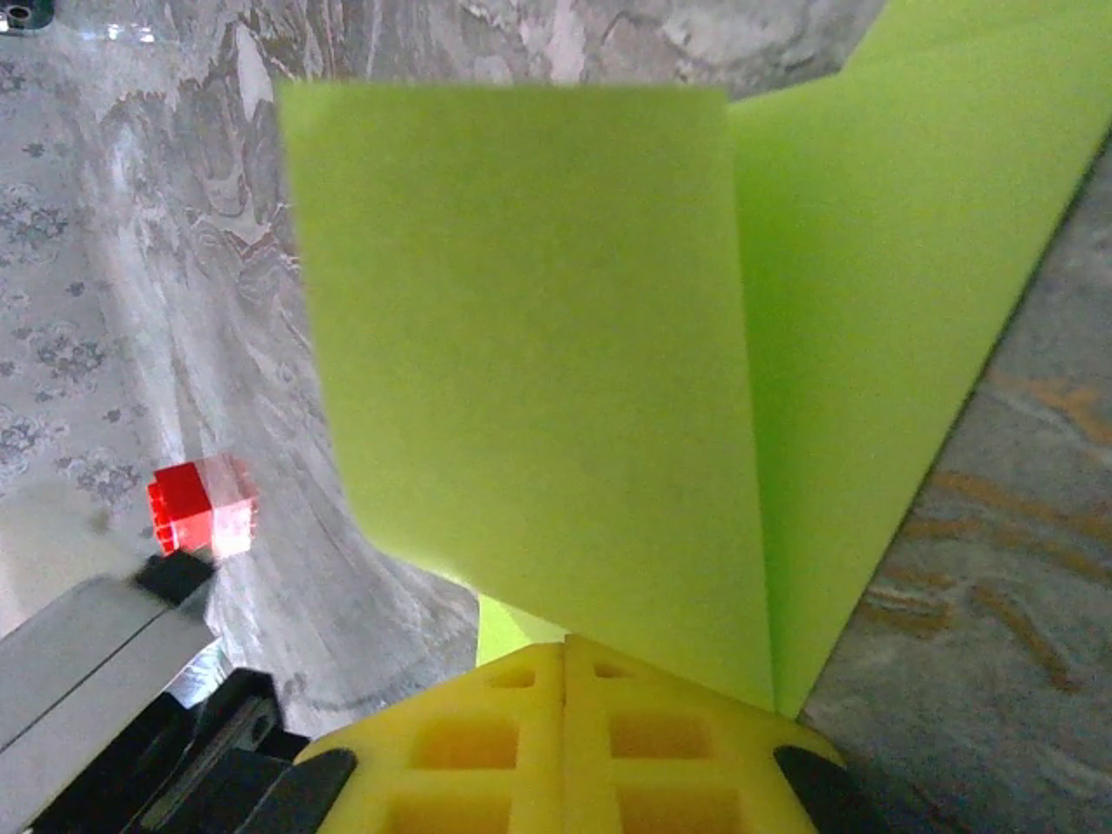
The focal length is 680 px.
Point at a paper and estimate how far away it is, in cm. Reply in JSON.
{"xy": [523, 282], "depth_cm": 7.0}
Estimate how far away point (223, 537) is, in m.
0.342
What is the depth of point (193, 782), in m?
0.147
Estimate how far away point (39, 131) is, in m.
0.558
